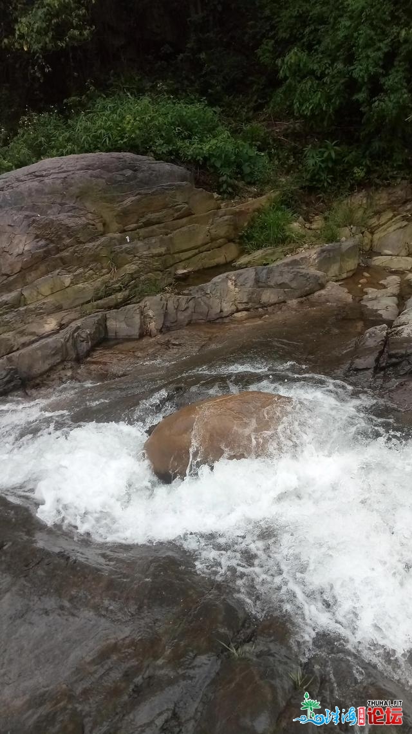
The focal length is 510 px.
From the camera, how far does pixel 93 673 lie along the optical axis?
2947 millimetres

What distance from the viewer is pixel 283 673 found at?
2.85m

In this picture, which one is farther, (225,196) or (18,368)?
(225,196)

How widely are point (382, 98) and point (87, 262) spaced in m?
4.89

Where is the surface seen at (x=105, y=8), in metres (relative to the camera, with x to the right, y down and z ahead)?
(-2.06, -7.33, 10.43)

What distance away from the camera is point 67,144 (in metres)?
8.35

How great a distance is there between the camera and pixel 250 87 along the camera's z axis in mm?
10562

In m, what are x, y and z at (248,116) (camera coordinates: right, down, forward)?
(0.85, -4.96, 10.12)

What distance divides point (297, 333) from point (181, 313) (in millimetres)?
1576

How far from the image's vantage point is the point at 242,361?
6.11 meters

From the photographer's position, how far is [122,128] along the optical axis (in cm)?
809

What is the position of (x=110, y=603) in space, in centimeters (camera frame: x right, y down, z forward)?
(-63, 156, 336)

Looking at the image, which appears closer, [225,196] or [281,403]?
[281,403]

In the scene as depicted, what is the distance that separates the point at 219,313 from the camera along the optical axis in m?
6.93

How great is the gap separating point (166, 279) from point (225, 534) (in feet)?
14.6

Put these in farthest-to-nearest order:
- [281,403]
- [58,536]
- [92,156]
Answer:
[92,156] → [281,403] → [58,536]

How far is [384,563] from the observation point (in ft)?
11.2

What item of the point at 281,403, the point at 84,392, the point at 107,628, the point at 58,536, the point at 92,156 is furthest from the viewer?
the point at 92,156

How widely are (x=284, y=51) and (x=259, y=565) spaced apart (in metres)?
9.44

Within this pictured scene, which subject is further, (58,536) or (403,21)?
(403,21)

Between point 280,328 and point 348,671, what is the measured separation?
14.3 ft

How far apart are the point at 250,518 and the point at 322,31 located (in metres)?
7.87

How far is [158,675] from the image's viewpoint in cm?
290
